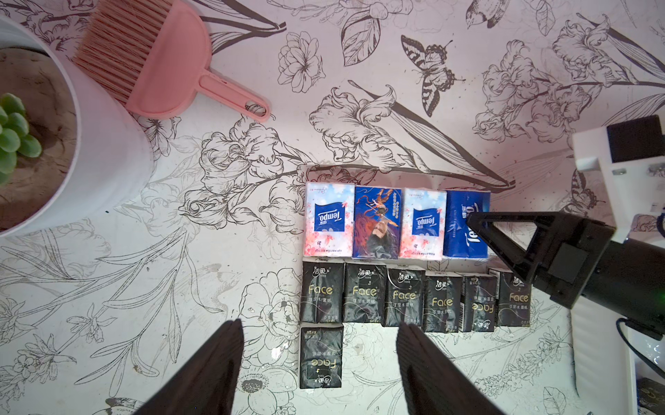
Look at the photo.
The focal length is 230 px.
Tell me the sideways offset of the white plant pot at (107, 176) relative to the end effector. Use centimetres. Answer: Best guess: 16cm to the left.
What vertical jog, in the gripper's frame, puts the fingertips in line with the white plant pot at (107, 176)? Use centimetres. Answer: Go 3cm up.
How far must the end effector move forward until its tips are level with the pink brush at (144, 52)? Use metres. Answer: Roughly 0.22m.
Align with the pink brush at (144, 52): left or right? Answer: My answer: left.
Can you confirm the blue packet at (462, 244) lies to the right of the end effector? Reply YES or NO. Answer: YES
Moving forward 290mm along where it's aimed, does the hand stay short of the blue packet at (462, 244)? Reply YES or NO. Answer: NO
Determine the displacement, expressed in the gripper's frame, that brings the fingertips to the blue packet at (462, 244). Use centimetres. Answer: The gripper should go 15cm to the right, 7cm down and 15cm forward.
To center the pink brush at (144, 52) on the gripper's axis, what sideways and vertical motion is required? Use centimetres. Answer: In gripper coordinates, pointing the fingers straight at the pink brush at (144, 52) calls for a shift of 19cm to the left and 11cm up.
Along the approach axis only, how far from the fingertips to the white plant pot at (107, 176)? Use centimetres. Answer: 10cm from the fingertips.
